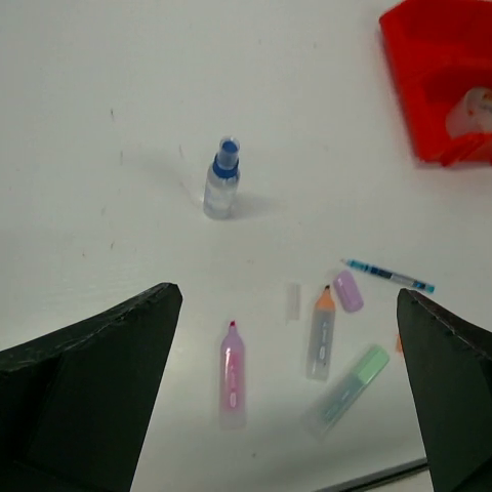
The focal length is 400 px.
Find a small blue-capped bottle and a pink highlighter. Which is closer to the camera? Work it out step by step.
Small blue-capped bottle: at (223, 174), depth ≈ 36.5 cm
Pink highlighter: at (233, 349), depth ≈ 40.6 cm
Comparison: 36.5 < 40.6
Answer: small blue-capped bottle
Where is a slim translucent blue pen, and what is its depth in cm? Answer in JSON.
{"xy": [406, 281], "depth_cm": 48.9}
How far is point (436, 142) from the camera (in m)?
0.518
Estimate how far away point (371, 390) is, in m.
0.438
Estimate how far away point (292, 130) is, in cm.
51.6
